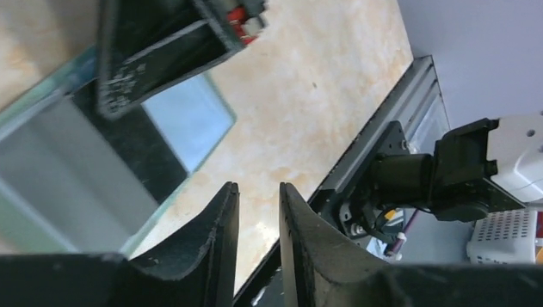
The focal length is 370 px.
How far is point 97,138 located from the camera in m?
0.199

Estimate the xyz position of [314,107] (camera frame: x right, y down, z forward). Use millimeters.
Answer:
(43, -46, 377)

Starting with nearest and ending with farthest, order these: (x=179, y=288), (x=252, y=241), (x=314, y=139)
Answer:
(x=179, y=288) → (x=252, y=241) → (x=314, y=139)

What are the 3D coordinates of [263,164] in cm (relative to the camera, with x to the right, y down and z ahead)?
(-0.7, 0.9, 31.6)

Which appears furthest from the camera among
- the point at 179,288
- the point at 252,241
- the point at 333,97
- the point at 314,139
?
the point at 333,97

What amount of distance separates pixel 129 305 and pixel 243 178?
254mm

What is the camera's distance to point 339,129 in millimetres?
412

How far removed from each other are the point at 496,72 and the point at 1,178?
0.691m

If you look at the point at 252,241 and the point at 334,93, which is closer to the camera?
the point at 252,241

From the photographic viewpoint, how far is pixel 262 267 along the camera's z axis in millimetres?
308

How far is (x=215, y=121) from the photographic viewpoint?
0.869 ft

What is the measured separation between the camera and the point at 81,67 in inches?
7.94

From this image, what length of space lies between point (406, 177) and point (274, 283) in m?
0.191

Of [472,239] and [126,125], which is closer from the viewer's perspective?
[126,125]

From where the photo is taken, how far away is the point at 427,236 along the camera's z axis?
22.93 inches

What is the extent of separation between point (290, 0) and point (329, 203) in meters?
0.204

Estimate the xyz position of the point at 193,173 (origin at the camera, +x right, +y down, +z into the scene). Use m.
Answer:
(-0.054, 0.014, 0.255)

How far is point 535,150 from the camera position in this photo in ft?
1.008

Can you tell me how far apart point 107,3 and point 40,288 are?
0.154 metres

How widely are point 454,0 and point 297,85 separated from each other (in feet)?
1.304

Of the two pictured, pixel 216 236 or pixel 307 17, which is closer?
pixel 216 236

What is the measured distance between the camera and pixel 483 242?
2.305 feet

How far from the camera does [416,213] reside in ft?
1.739
